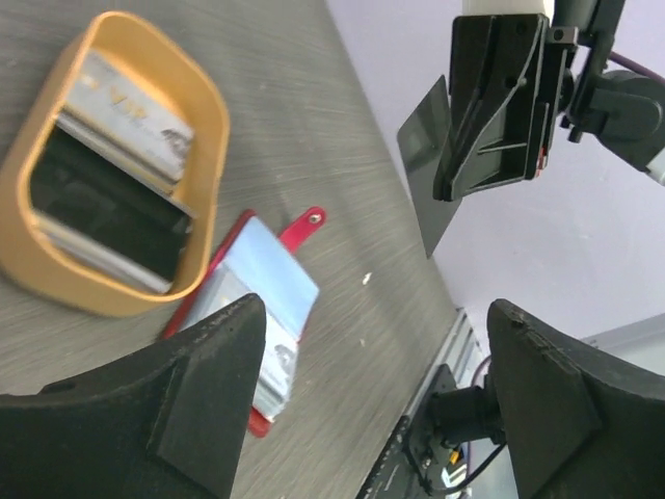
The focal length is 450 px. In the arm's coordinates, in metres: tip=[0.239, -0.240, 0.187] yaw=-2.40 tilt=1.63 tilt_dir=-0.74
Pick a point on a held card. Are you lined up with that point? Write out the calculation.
Held card: at (428, 167)
Going straight down, the gripper lands at: (73, 428)
Gap right in the picture ≈ 0.044 m
Gap up in the picture ≈ 0.132 m
Picture right, in the arm's axes = (cos(yaw), sin(yaw)) = (cos(-2.40), sin(-2.40)) = (-0.737, -0.675)
Picture up, in the arm's axes = (-sin(yaw), cos(yaw)) = (0.675, -0.737)
Move = gap right × picture right + gap up × picture up = 0.044 × (-0.737, -0.675) + 0.132 × (0.675, -0.737) = (0.057, -0.127) m
Goal = tip + move = (0.239, -0.240) + (0.057, -0.127) = (0.296, -0.367) m
Length of the move = √(0.057² + (-0.127)²) = 0.139 m
Lined up (within 0.02 m)? 0.139 ≥ 0.02, so no
